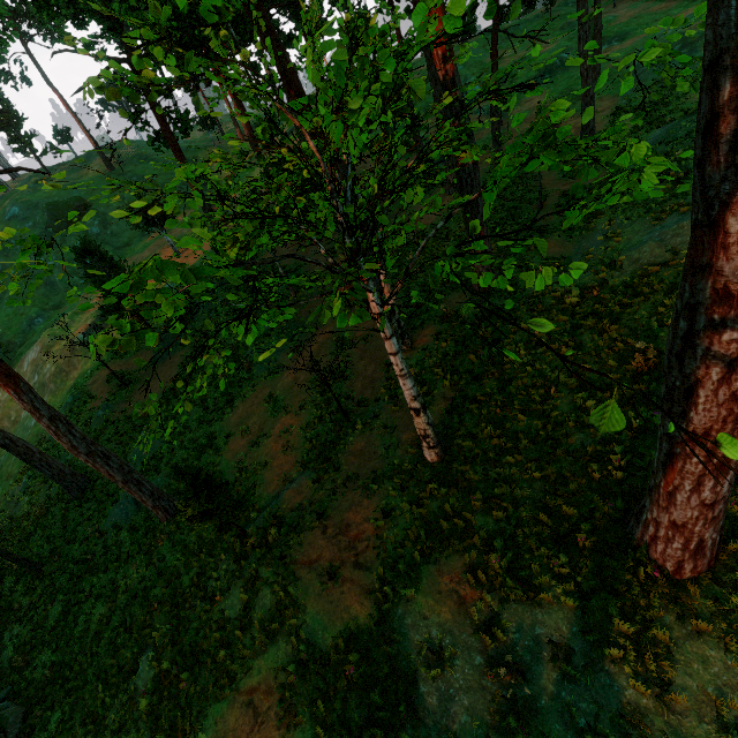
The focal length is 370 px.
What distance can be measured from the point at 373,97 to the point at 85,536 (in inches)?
956

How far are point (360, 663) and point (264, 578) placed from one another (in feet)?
12.0

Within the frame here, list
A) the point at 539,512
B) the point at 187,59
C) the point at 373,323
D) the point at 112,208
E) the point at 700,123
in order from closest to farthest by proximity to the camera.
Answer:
the point at 700,123 < the point at 187,59 < the point at 539,512 < the point at 373,323 < the point at 112,208

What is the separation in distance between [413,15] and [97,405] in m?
32.9

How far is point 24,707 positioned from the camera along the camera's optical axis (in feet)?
47.0

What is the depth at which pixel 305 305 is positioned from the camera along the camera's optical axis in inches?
895

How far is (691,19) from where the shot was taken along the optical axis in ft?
91.3

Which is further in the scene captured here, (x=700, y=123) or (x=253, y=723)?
(x=253, y=723)

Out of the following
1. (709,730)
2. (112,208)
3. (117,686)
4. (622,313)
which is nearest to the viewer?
(709,730)

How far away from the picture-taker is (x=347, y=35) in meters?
6.62

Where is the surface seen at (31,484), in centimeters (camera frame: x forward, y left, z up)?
(2695, 2464, -846)

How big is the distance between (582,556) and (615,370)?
522 centimetres

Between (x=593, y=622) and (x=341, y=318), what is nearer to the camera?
(x=341, y=318)

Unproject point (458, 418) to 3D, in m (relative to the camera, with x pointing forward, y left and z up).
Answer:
(11.77, -2.85, -1.56)

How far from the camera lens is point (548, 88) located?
37656 mm

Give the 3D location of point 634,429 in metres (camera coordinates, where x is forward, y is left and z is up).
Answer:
(8.47, -6.10, -1.39)

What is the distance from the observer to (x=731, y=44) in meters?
2.57

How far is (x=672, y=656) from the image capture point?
592 cm

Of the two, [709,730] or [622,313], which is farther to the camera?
[622,313]

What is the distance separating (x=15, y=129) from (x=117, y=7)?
249ft

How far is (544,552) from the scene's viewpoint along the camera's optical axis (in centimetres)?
775

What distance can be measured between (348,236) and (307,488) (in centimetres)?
860

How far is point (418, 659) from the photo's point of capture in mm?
7793
